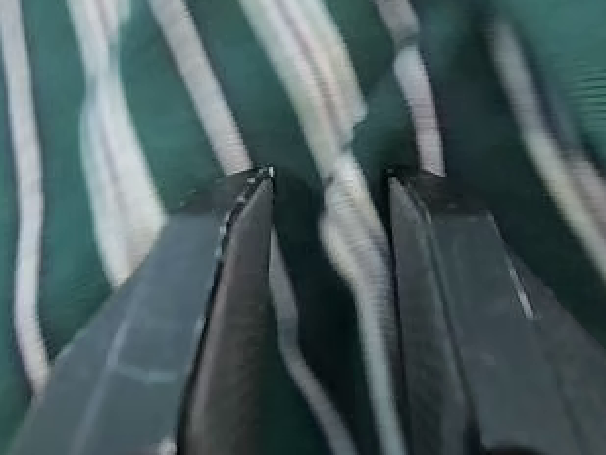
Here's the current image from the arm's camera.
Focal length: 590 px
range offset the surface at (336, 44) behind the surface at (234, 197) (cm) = 2.4
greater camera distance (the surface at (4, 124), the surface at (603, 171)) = surface at (4, 124)
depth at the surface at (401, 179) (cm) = 9.0
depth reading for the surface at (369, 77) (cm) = 10.4
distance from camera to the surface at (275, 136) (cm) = 10.7
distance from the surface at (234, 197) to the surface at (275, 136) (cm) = 2.7
